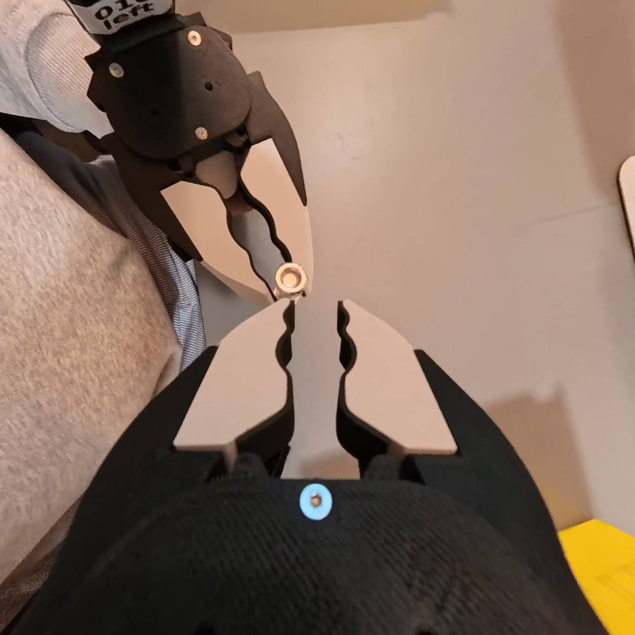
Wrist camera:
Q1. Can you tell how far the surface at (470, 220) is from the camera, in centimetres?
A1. Approx. 28.7cm.

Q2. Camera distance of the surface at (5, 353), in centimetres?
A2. Approx. 18.5cm.

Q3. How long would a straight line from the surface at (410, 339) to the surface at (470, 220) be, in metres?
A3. Approx. 0.146m.

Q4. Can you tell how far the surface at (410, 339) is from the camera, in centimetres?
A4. Approx. 27.3cm.

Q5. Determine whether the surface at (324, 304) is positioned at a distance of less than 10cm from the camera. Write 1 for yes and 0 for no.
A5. 0

